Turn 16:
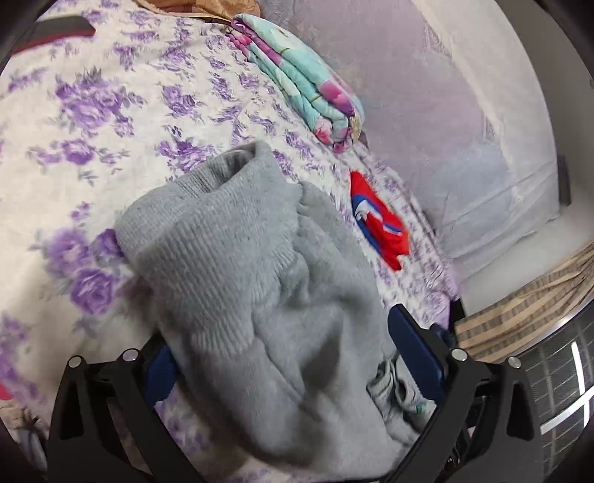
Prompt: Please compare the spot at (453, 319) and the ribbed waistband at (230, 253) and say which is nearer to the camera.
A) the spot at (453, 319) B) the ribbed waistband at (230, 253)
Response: B)

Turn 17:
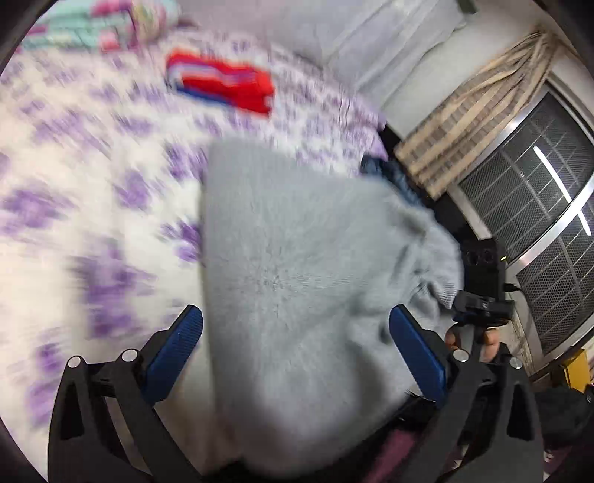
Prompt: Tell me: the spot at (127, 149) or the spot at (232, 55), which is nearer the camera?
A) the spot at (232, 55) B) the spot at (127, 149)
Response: B)

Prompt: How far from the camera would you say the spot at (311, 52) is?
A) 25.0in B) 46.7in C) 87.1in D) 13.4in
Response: A)

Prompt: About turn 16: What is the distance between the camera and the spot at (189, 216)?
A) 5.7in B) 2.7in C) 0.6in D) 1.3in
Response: B)

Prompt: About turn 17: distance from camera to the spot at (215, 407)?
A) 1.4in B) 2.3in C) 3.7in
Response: C)

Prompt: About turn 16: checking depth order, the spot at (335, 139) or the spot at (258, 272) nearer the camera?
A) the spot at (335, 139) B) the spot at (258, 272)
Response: B)

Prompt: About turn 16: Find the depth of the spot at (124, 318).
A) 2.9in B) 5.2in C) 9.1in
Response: A)

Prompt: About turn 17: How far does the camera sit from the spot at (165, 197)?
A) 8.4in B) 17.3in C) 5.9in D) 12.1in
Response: C)

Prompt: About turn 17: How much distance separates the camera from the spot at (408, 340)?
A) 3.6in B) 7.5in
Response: A)

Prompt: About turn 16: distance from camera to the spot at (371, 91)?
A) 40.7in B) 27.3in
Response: B)

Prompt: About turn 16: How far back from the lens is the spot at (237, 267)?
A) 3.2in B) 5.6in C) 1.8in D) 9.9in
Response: A)

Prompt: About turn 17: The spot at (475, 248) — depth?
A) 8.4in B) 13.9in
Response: A)

